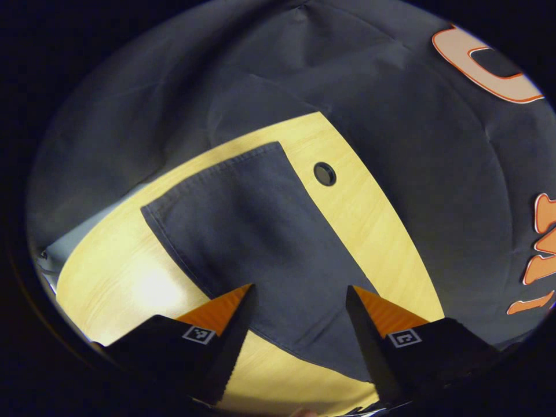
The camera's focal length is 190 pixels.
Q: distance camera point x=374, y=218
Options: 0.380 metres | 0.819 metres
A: 0.380 metres
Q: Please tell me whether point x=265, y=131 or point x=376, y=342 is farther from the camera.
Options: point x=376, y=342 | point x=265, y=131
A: point x=265, y=131
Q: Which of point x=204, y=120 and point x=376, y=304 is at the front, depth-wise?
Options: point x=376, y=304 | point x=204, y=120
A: point x=376, y=304
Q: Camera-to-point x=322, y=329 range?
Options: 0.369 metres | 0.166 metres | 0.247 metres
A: 0.247 metres
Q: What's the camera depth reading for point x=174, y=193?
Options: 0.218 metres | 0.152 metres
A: 0.218 metres
